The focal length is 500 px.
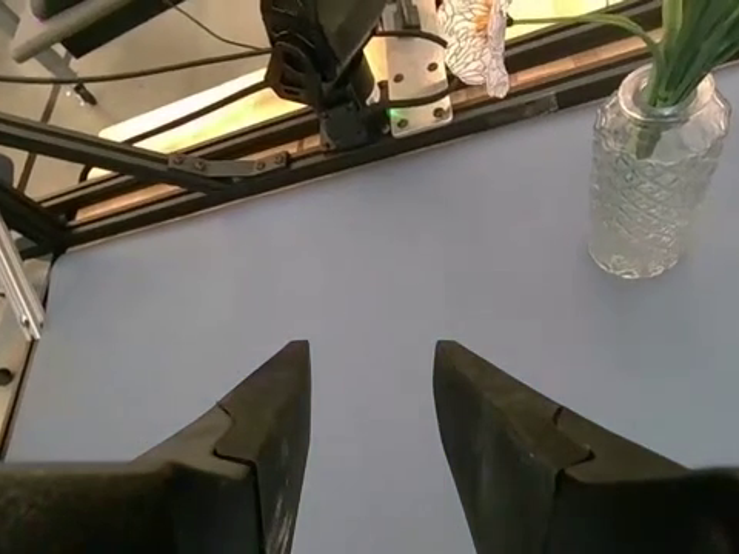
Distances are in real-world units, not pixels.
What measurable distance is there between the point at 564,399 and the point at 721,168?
181 mm

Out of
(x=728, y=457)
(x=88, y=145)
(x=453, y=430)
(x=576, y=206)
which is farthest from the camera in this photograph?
(x=88, y=145)

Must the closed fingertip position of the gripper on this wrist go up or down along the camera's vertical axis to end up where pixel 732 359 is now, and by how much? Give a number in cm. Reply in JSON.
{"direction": "down", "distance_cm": 2.6}

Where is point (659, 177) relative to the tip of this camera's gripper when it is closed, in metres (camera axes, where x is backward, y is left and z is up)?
(-0.139, -0.137, 0.067)

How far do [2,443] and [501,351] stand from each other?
0.45 meters

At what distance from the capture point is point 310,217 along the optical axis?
0.43m

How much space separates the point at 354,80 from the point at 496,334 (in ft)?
0.71

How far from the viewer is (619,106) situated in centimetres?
23.9

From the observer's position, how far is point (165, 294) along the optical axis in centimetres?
44.7

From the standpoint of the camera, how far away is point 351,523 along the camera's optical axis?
309 millimetres

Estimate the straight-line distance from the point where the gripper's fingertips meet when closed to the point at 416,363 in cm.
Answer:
23.9

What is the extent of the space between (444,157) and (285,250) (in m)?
0.15

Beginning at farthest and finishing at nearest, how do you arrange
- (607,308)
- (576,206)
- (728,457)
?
1. (576,206)
2. (607,308)
3. (728,457)

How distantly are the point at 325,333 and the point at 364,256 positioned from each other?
0.07m

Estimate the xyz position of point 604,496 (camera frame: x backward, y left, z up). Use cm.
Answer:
(-5.2, -2.4, -2.2)

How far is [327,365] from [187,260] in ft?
0.62

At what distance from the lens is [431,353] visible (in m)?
0.34

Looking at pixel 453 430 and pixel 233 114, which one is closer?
pixel 453 430

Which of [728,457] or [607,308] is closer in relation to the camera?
[728,457]

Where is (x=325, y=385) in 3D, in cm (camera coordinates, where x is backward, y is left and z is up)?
(-35.7, 3.2, -7.8)

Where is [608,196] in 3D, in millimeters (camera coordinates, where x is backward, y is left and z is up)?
(-277, -127, 43)

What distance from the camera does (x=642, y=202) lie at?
266 millimetres

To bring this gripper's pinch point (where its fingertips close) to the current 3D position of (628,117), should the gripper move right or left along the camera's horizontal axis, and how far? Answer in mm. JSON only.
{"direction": "right", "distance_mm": 117}

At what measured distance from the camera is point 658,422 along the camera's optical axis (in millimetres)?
285

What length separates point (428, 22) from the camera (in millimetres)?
459

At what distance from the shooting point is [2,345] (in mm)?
493

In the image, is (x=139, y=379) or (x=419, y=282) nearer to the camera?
(x=419, y=282)
